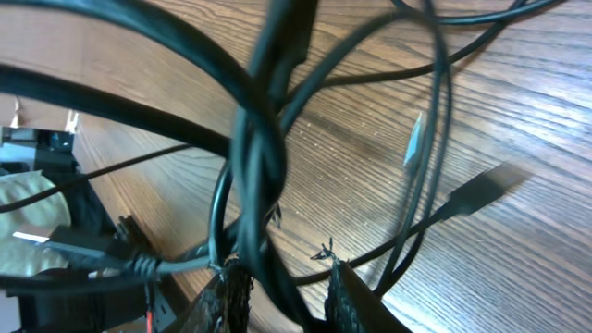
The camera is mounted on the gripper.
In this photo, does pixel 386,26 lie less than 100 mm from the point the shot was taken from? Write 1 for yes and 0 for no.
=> 0
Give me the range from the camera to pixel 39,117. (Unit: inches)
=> 27.7 in
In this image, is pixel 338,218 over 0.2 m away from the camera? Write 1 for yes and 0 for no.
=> 1
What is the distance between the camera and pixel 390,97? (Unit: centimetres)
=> 21.9 cm
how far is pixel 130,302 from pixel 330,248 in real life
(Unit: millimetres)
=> 295 mm
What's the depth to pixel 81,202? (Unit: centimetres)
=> 97.3 cm
